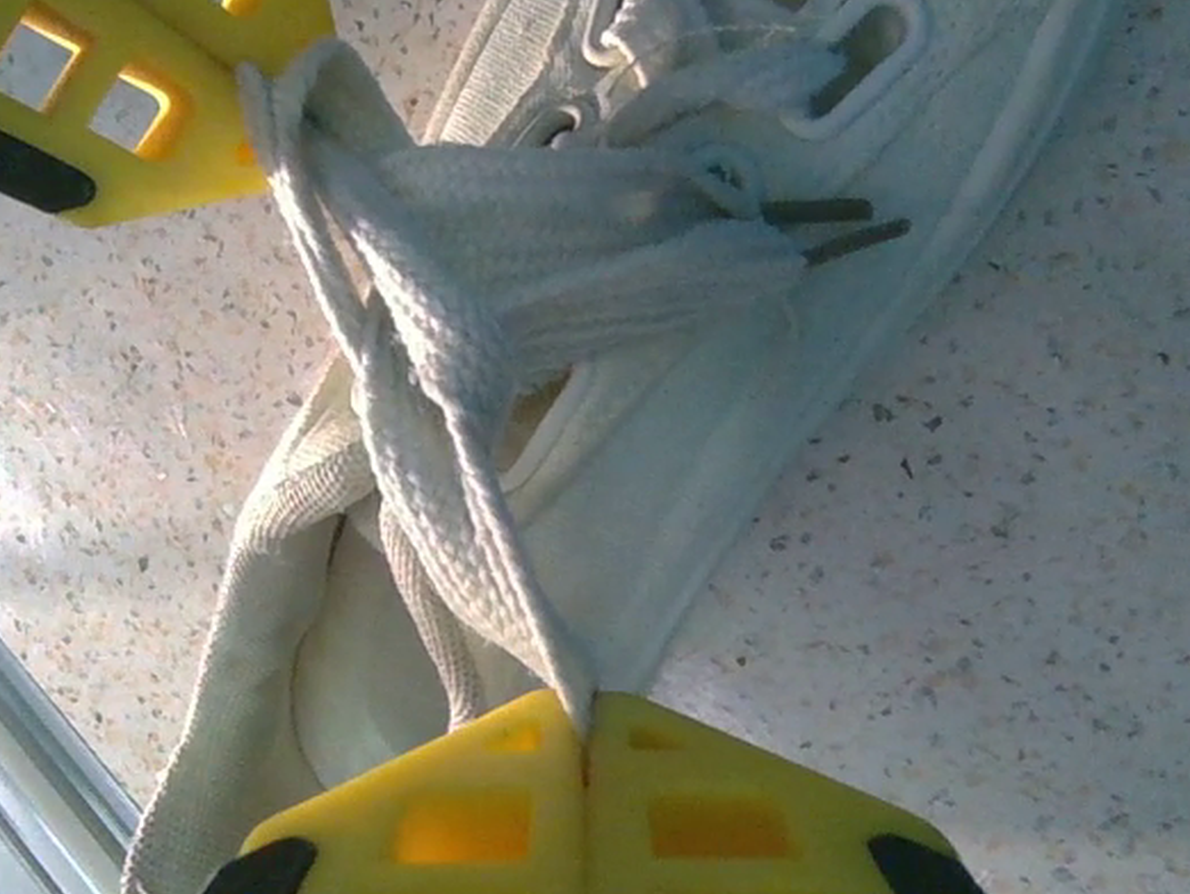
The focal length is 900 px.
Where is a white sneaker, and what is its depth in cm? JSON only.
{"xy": [589, 354], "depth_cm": 11.1}
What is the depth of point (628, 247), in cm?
10.8
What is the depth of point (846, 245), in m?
0.129
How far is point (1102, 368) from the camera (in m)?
0.163
